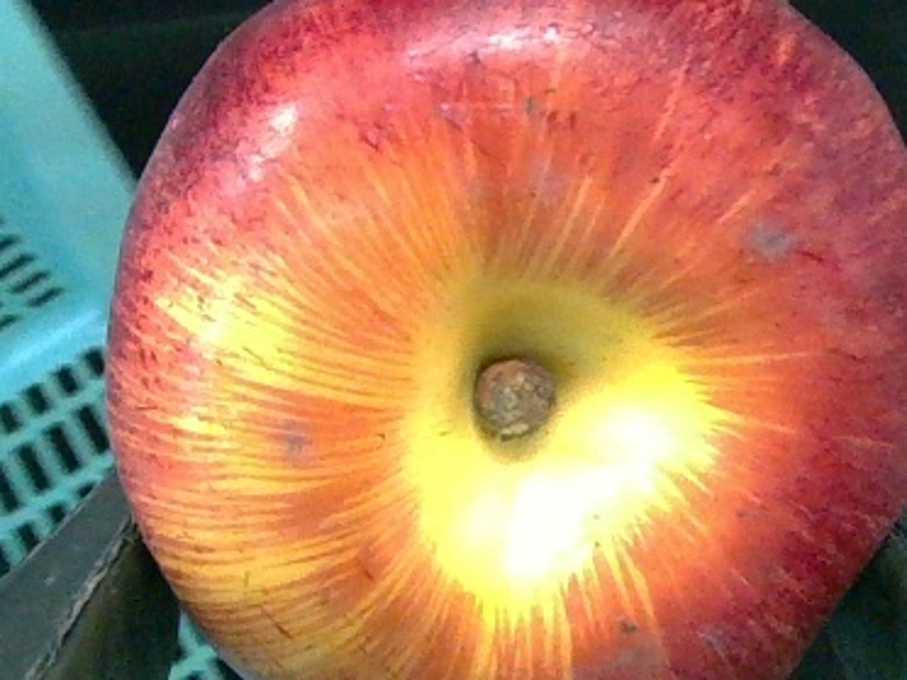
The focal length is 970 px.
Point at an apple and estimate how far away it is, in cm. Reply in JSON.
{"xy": [527, 337], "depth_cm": 7.4}
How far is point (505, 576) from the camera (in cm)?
7.4
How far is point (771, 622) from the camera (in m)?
0.074
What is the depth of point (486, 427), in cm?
7.5
